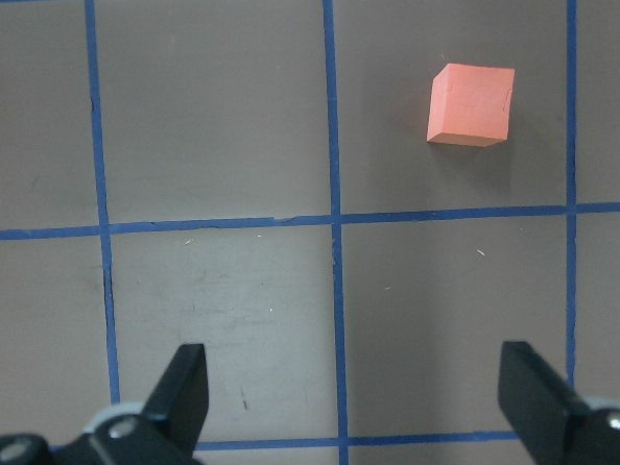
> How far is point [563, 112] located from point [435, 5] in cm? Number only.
16.8
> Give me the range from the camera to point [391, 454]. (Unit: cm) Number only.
51.9
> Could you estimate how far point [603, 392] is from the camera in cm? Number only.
51.0
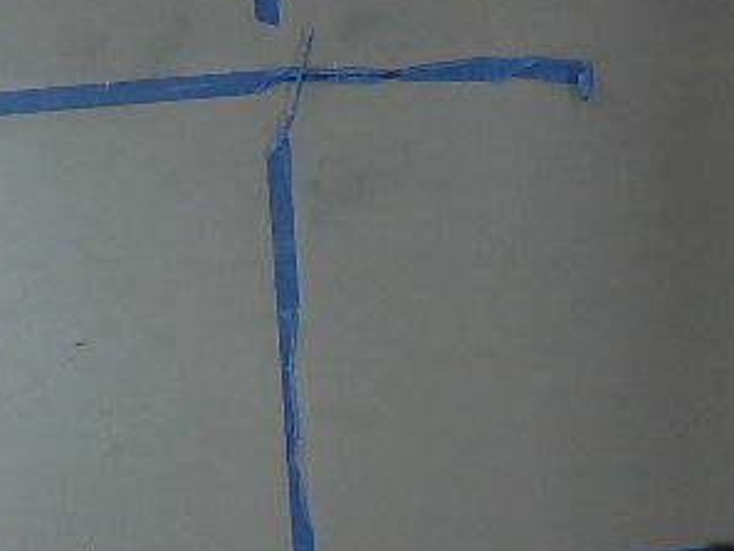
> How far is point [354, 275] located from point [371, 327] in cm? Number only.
2.5
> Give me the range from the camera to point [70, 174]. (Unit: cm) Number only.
47.6
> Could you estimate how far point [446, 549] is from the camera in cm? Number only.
54.6
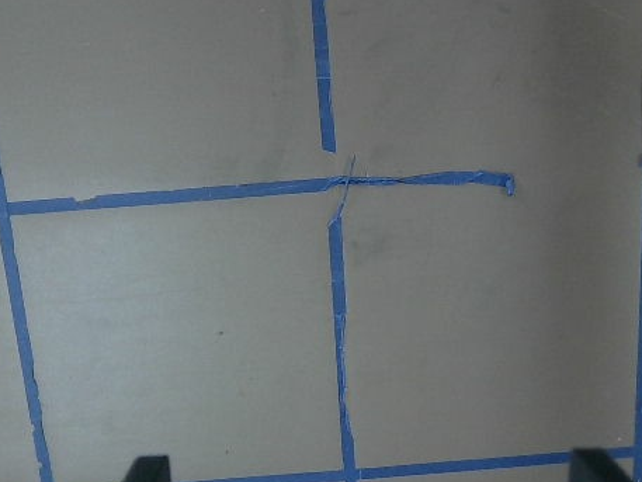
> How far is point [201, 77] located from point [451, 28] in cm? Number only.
18.0
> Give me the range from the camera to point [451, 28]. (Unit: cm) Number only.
46.0
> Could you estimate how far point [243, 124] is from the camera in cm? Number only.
47.0
